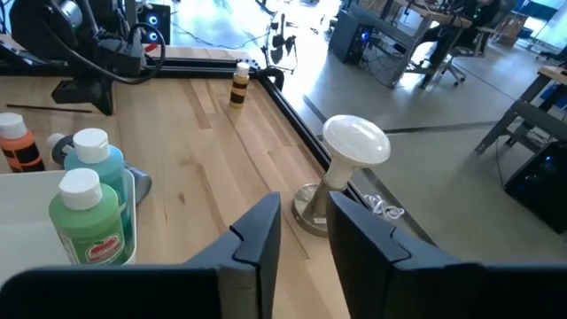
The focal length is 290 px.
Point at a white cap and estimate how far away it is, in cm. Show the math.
Pixel: (80, 185)
Edge pixels: (76, 169), (84, 209)
Apparent size = sqrt((84 - 76)**2 + (209 - 169)**2) = 41 px
Actual size ~ 3.3 cm
Distance = focal length * actual size / apparent size = 290 * 3.3 / 41 = 23.3 cm
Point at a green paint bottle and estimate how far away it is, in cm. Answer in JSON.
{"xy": [83, 206], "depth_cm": 22.7}
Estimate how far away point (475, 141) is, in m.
2.811
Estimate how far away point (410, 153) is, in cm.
236.5
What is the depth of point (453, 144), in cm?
264.4
